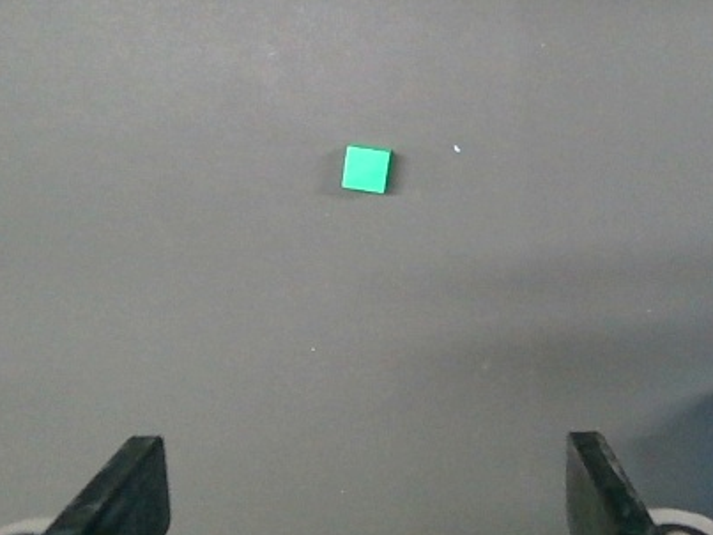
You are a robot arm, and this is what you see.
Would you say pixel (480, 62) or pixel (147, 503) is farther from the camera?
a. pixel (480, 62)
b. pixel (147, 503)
a.
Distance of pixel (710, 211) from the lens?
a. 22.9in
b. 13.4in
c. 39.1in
a.
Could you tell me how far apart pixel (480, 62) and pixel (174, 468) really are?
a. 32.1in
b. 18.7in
b.
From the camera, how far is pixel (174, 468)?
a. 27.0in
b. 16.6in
a.
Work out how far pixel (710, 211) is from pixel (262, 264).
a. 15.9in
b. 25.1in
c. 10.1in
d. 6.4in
a.
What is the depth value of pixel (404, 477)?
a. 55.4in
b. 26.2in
b.
